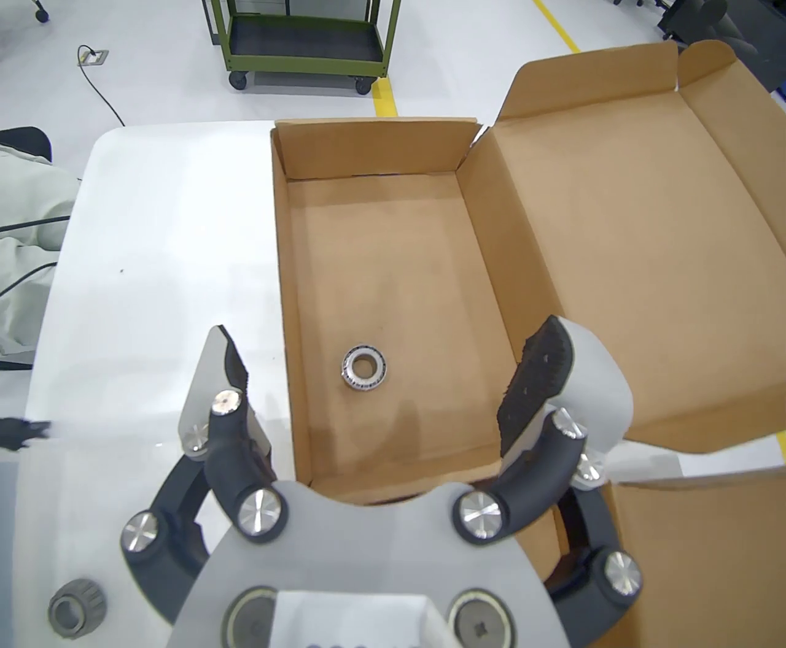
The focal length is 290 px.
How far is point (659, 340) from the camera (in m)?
0.209
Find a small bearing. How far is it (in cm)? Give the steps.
Pixel: (364, 351)
Edge pixels: (363, 345), (363, 390)
Size in pixels = 390 - 345 = 45 px
True size: about 3.7 cm
Distance = focal length * true size / size in pixels = 290 * 3.7 / 45 = 23.8 cm
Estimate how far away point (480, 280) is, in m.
0.300
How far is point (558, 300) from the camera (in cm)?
23.1
